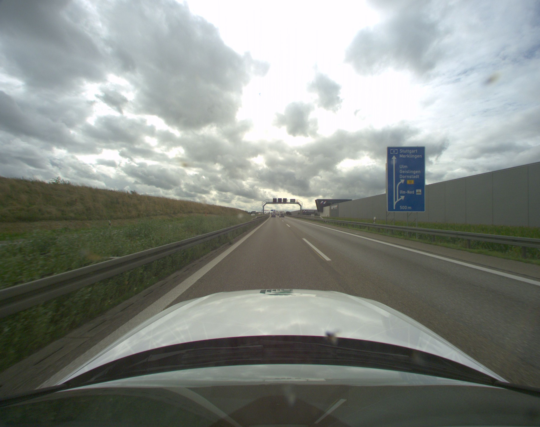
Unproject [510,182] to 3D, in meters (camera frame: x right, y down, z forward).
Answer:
(57.68, -7.14, 49.27)

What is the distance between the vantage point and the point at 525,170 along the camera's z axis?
4610cm

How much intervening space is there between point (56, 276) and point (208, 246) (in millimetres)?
5453

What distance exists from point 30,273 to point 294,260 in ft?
18.6

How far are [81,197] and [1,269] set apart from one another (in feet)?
111

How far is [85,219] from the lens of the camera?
945 inches

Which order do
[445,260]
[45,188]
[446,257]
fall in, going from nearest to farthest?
[445,260]
[446,257]
[45,188]

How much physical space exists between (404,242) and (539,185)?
60834mm

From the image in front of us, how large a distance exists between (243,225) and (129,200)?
30.9 meters

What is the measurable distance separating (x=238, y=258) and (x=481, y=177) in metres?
77.4

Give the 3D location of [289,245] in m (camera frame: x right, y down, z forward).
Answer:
(0.77, 1.62, 9.96)

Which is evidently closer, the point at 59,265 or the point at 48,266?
the point at 48,266

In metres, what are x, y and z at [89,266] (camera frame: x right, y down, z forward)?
(-3.06, 0.88, 3.36)

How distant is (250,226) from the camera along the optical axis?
22.4 metres

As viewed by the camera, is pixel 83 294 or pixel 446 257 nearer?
pixel 83 294

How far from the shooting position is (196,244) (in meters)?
7.11

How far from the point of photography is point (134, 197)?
39.8m

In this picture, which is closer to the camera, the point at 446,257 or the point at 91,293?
the point at 91,293

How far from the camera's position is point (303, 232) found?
54.8 ft

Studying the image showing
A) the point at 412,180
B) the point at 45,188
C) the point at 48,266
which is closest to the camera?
the point at 48,266

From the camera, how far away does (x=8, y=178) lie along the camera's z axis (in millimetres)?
21896

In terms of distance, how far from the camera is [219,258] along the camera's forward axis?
7.19 meters

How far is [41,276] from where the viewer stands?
2.67m
